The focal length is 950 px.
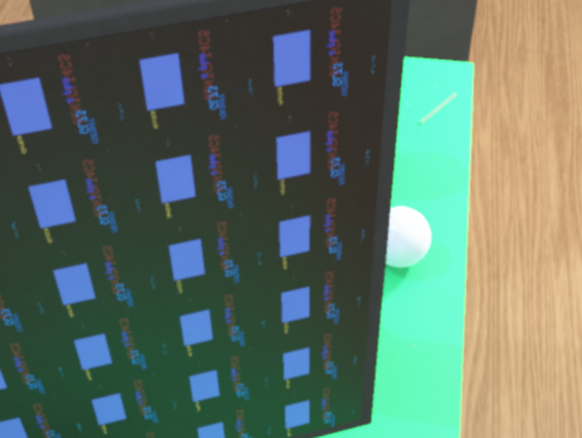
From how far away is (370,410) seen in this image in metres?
0.677

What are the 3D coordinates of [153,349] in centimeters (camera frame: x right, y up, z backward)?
(-8.0, -7.6, -55.7)

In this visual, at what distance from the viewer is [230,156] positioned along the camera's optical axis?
46.6 cm

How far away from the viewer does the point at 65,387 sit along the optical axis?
1.835ft

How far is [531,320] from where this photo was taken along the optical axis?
1.829m

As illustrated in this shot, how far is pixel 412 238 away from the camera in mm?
867

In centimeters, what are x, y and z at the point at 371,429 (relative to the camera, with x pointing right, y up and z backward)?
(6.7, -17.4, -78.5)

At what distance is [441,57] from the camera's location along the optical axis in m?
1.439

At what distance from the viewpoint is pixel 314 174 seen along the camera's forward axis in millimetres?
491

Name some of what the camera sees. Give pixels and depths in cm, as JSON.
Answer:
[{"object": "ball", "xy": [406, 237], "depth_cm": 86.6}]

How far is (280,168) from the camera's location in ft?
1.579

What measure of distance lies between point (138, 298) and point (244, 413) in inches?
5.88
